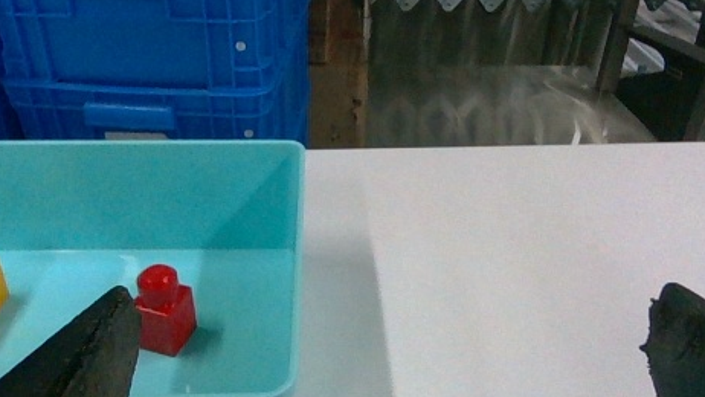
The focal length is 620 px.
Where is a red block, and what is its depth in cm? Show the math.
Position in the image: (165, 307)
Endpoints: (159, 265), (172, 354)
Size in the image = √((172 - 159)² + (354 - 265)²) = 90 px
Actual size ≈ 6.0 cm
Distance = focal length · actual size / size in the image = 620 · 6.0 / 90 = 41.3 cm
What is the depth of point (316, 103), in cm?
113.8
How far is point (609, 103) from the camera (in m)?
1.434
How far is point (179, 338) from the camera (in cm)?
40.5
